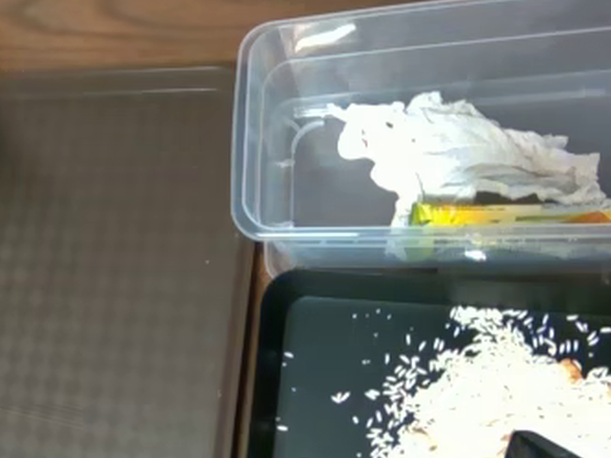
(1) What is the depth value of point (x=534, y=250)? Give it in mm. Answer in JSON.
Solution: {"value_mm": 359}
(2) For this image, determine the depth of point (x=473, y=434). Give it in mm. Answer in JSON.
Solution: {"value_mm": 368}
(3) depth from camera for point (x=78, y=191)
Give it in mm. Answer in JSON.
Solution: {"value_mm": 448}
